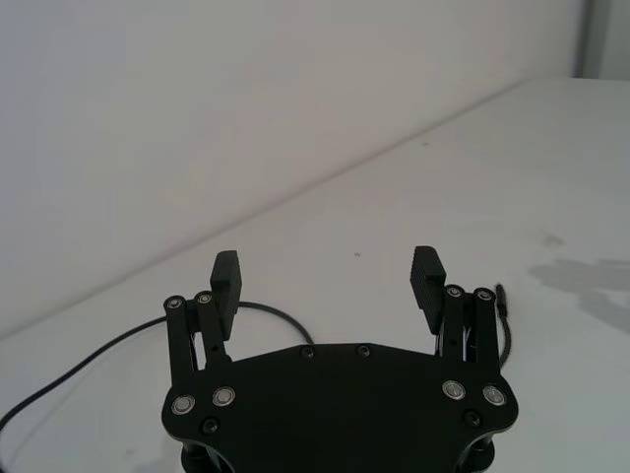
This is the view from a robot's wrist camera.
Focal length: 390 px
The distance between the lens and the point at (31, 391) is 33.7 centimeters.
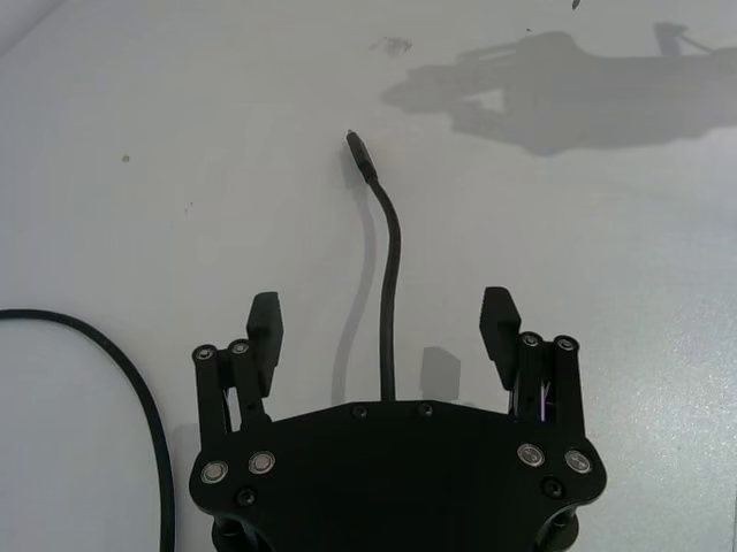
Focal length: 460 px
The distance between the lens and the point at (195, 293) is 21.5 centimeters.
